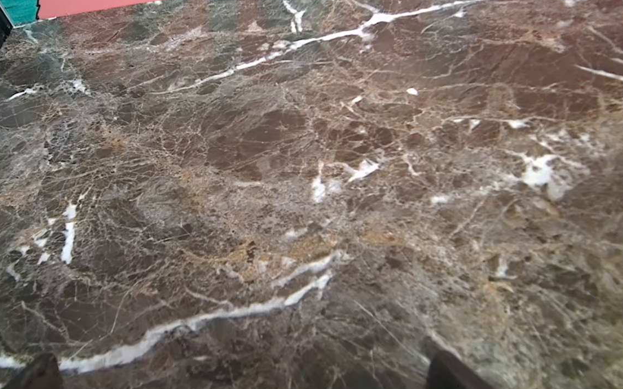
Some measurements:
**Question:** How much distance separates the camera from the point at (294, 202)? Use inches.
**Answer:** about 8.2 inches

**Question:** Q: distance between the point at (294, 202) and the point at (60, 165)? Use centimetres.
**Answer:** about 15.7 centimetres

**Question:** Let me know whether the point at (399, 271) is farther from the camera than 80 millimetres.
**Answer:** yes

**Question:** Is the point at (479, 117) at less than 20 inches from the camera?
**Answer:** yes

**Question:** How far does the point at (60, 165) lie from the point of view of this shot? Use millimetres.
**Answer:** about 219 millimetres

